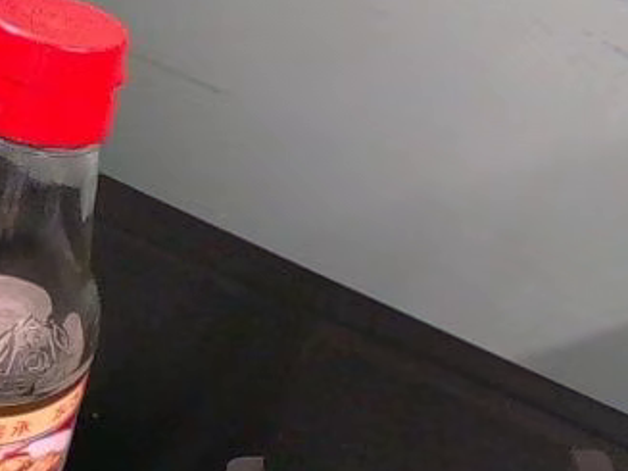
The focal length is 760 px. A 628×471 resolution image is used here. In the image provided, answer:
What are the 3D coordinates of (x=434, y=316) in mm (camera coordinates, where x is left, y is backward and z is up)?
(-125, -778, -83)

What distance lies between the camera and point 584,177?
672mm

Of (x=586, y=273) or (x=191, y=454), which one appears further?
(x=586, y=273)

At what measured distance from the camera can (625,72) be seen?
62.1 centimetres

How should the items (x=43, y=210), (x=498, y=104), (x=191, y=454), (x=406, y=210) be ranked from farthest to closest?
1. (x=406, y=210)
2. (x=498, y=104)
3. (x=191, y=454)
4. (x=43, y=210)

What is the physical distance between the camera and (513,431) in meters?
0.361

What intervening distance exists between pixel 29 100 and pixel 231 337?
20.4 cm

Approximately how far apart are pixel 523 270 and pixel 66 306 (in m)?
0.603

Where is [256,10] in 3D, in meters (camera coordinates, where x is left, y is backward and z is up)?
(0.052, -0.686, 0.205)

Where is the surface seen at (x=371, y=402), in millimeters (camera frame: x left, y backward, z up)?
(-27, -345, -75)

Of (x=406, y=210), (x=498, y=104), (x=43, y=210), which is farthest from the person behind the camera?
(x=406, y=210)

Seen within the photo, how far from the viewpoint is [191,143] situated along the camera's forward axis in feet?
2.519

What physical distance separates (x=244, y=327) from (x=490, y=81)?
1.304 feet

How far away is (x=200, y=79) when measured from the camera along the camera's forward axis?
733mm

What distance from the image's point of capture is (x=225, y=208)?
79.2 cm

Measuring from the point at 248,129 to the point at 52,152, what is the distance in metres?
0.585

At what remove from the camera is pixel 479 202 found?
0.710 metres

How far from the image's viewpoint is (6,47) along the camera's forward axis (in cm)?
15.2

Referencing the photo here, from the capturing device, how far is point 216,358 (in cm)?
33.4

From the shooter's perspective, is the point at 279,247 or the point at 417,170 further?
the point at 279,247

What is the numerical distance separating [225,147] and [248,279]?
1.315ft

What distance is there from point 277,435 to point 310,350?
5.1cm
